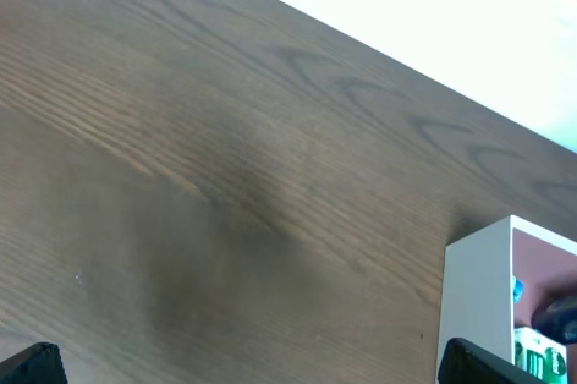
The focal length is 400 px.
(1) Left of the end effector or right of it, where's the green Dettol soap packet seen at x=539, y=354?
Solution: Right for the green Dettol soap packet seen at x=539, y=354.
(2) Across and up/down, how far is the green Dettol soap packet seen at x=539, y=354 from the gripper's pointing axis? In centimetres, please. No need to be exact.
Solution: To line the gripper up with the green Dettol soap packet seen at x=539, y=354 in its own frame, it should move 30 cm right and 22 cm down.
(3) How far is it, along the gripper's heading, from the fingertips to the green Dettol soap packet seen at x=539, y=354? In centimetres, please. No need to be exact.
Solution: The green Dettol soap packet seen at x=539, y=354: 23 cm.
